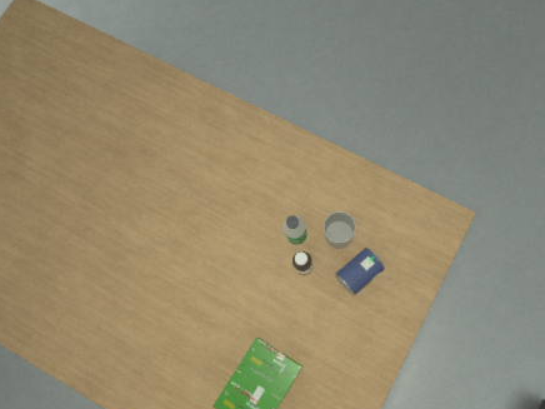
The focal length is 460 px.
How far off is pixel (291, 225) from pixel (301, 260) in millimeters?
87 millimeters
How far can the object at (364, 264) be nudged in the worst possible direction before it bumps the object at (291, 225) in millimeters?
121 millimeters
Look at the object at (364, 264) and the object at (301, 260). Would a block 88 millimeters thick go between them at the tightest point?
Nope
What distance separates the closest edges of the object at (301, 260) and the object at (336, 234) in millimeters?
61 millimeters
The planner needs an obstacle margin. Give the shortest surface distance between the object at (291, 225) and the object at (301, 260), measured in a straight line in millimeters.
34 millimeters
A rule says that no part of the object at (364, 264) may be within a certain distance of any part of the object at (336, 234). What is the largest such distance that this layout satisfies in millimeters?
37 millimeters
